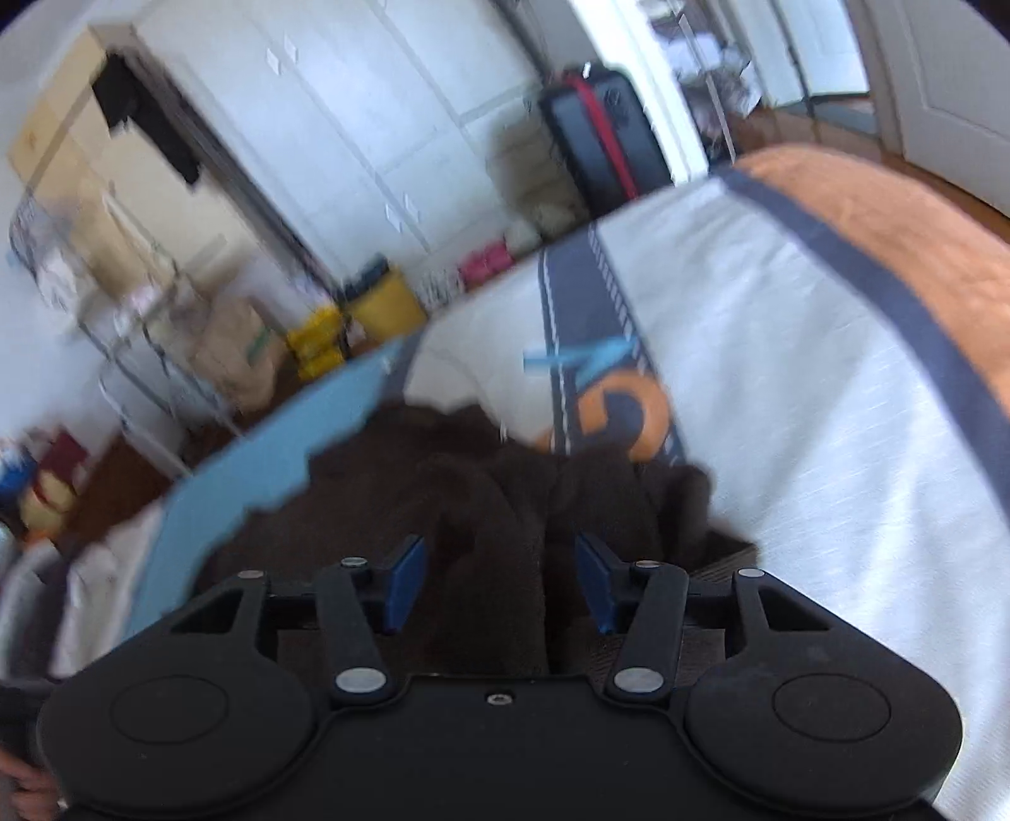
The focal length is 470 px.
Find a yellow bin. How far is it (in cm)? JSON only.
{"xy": [384, 303], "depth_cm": 141.5}
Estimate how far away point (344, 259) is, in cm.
163.6
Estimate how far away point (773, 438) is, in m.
0.17
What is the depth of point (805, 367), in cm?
18.3
